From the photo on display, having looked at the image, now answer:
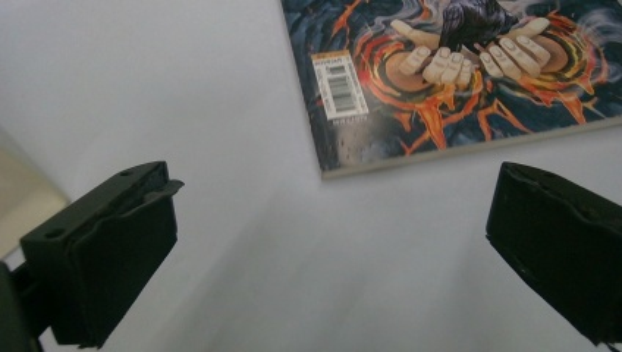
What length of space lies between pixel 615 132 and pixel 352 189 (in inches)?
5.38

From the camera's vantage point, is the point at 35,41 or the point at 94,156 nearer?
the point at 94,156

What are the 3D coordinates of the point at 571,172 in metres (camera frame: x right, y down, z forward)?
(0.124, -0.001, 0.149)

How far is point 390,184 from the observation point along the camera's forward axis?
147 mm

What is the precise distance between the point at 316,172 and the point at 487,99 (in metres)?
0.094

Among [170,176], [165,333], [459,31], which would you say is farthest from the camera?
[459,31]

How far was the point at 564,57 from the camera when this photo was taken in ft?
0.546

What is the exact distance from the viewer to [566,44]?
17.0 cm

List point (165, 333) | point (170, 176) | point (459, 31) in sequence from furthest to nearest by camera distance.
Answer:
point (459, 31) → point (170, 176) → point (165, 333)

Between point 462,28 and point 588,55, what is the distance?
2.66 inches

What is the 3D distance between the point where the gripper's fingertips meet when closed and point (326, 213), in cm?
3.0

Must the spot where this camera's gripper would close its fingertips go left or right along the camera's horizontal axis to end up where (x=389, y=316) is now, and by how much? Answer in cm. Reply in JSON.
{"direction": "right", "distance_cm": 2.1}

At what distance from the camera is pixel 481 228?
139 millimetres

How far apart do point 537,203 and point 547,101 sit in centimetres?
12.1

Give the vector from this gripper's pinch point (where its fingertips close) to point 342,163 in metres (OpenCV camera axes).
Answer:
(0.005, -0.012, 0.037)

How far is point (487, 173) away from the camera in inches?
5.87

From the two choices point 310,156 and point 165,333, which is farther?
point 310,156

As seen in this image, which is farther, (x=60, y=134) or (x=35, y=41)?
(x=35, y=41)

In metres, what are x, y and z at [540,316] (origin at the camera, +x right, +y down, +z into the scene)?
(0.092, 0.056, 0.125)

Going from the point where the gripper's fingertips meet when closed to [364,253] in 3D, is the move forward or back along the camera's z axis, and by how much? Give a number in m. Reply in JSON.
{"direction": "forward", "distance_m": 0.021}

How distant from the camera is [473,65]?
0.163m

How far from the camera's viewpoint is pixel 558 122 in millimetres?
155

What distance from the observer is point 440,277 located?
0.427 feet

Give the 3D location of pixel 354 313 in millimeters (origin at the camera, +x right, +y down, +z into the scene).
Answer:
(18, 54, 125)

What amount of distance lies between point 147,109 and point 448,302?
16.5 centimetres

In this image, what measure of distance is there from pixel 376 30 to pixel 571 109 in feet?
0.348

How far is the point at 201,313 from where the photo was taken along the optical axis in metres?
0.124
